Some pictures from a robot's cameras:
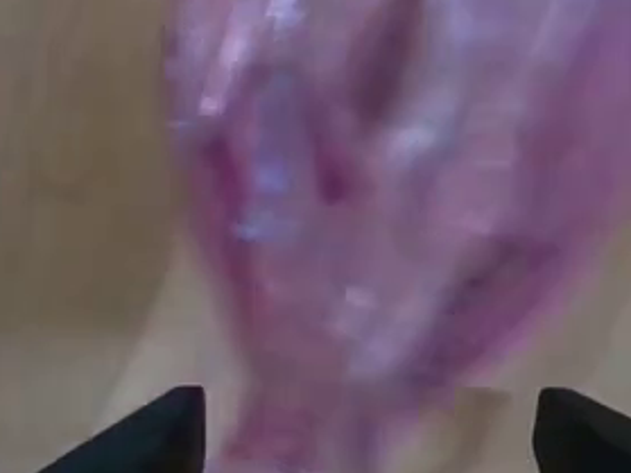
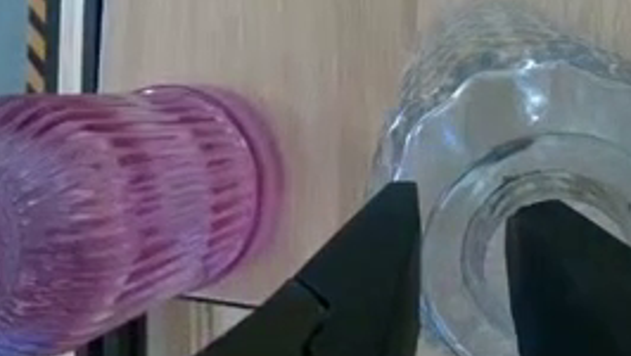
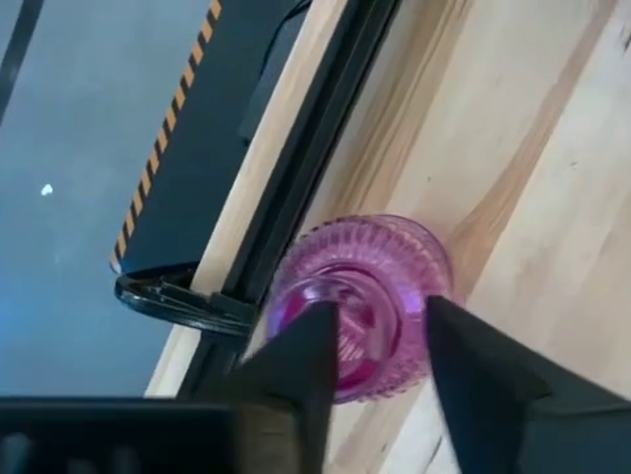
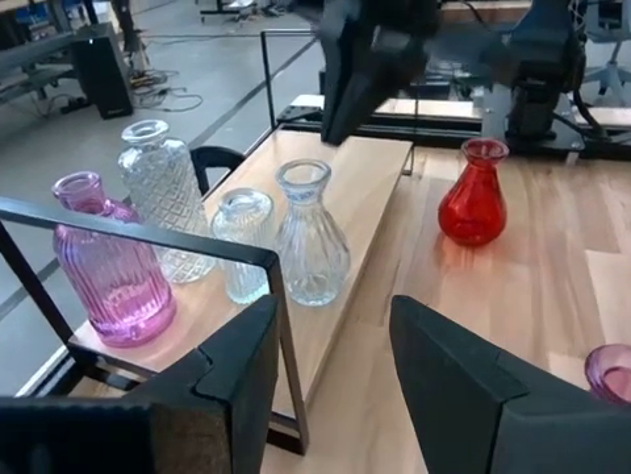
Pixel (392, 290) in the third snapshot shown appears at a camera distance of 10.9 cm.
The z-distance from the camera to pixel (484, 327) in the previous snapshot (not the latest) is 8.3 cm.
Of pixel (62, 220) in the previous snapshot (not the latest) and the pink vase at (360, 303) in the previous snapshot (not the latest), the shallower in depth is the pink vase at (360, 303) in the previous snapshot (not the latest).
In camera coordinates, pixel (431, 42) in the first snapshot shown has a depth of 12.6 cm.
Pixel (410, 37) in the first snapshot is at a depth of 12.4 cm.
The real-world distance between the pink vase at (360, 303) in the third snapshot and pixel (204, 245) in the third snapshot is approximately 14.2 cm.
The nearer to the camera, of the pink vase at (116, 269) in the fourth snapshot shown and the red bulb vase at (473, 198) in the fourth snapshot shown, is the pink vase.
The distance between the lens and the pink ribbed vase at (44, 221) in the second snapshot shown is 16.7 cm.
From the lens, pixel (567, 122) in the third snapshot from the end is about 11.5 cm away.
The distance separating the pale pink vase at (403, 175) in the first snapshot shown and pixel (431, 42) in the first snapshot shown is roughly 2.3 cm.
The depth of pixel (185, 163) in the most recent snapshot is 33.1 cm.
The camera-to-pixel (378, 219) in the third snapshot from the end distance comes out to 9.2 cm.
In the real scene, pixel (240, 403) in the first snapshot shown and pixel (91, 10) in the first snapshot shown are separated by 7.1 cm, point to point.
